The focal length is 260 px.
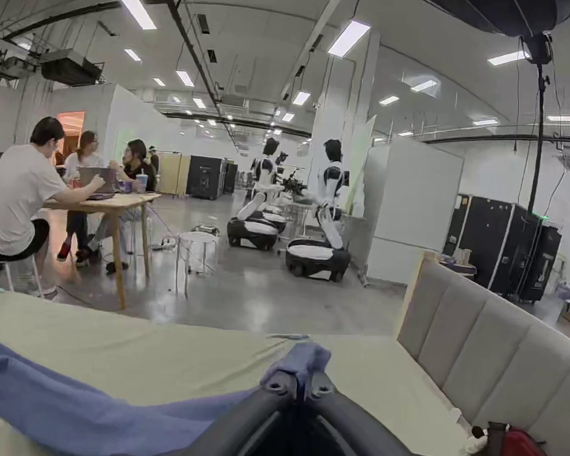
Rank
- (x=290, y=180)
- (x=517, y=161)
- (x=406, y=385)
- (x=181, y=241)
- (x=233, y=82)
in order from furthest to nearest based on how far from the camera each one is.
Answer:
(x=233, y=82), (x=517, y=161), (x=290, y=180), (x=181, y=241), (x=406, y=385)

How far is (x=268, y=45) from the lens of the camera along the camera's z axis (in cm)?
565.4

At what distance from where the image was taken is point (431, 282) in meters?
0.777

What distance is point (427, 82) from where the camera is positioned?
5.521 m

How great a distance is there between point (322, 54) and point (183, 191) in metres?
5.225

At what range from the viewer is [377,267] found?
2.842 meters

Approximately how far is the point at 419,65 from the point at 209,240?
22.224 ft

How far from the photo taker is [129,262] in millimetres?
2231

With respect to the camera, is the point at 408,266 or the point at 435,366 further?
the point at 408,266

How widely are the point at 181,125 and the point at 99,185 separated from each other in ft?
21.869

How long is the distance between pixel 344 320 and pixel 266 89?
7.530 m

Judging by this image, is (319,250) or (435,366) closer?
(435,366)

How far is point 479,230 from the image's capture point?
314.1 centimetres

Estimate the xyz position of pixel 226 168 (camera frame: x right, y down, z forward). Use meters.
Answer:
(-1.733, -1.793, 7.505)

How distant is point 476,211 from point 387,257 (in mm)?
1943

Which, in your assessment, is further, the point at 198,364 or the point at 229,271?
the point at 229,271

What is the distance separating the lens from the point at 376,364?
0.730 meters

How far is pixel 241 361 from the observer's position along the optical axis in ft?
2.221

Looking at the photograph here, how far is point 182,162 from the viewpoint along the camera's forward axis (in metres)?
6.886

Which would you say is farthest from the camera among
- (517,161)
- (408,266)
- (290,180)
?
(517,161)

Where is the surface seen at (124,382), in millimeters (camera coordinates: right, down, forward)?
(-416, 368, 486)

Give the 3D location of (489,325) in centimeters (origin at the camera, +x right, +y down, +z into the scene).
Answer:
(53.5, 24.3, 49.8)

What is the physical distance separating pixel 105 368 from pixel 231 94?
8.460 m
